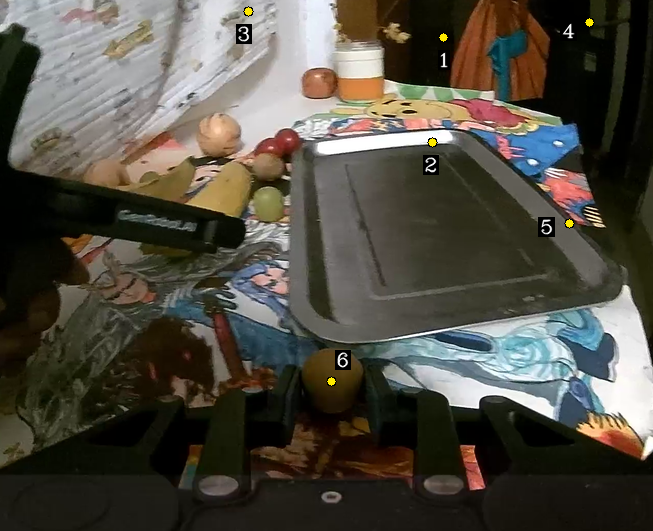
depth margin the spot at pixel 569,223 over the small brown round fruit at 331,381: 109 mm
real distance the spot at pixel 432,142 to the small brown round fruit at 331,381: 353 mm
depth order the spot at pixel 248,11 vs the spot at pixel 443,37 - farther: The spot at pixel 443,37
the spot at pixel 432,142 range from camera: 407 mm
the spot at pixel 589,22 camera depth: 1516 mm
